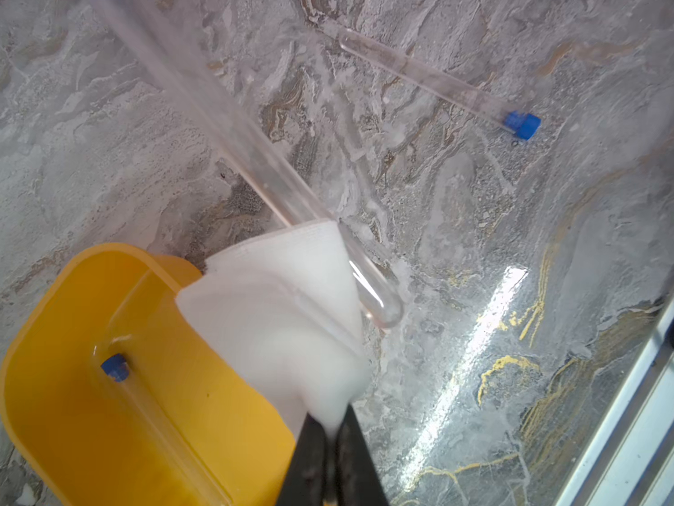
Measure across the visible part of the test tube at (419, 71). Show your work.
True size ~ 17.9 cm
Edge pixels: (325, 24), (535, 130)
Size in the image = sqrt((535 - 325)**2 + (130 - 24)**2) = 235 px
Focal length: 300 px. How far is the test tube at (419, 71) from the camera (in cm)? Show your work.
Distance = focal length * true size / size in the image = 300 * 17.9 / 235 = 22.9 cm
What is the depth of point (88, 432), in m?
0.242
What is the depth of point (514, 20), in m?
0.228
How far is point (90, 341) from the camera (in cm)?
26.4
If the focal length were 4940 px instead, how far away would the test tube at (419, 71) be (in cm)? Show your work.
Distance = focal length * true size / size in the image = 4940 * 17.9 / 235 = 376.3 cm
